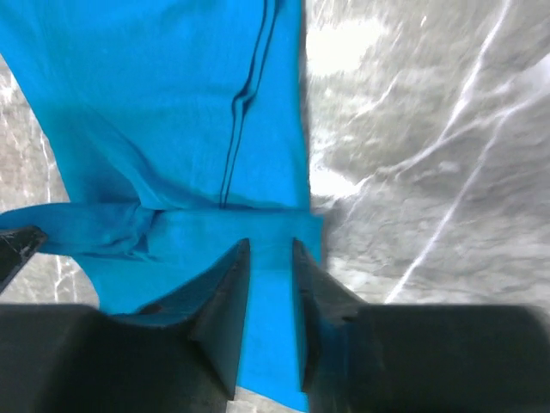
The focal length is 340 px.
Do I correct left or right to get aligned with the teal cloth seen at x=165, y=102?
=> left
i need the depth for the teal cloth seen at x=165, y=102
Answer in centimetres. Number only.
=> 20.4
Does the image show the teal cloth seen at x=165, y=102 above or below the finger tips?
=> above
